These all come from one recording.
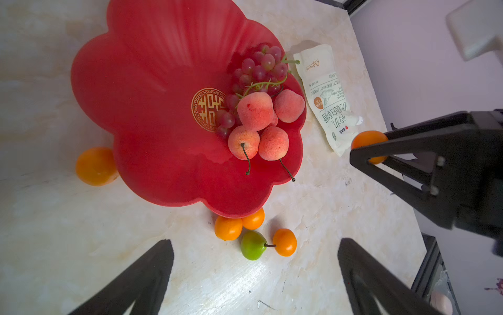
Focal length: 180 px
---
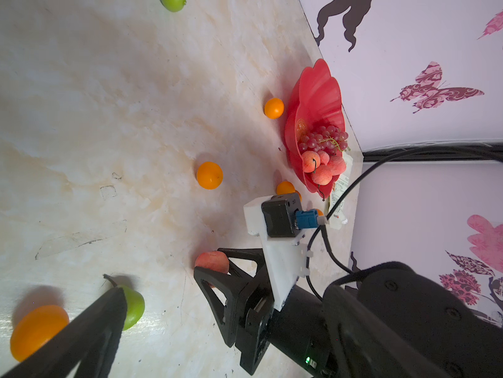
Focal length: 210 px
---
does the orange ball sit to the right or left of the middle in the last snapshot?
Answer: Left.
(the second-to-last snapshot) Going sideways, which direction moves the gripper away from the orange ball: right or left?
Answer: Right.
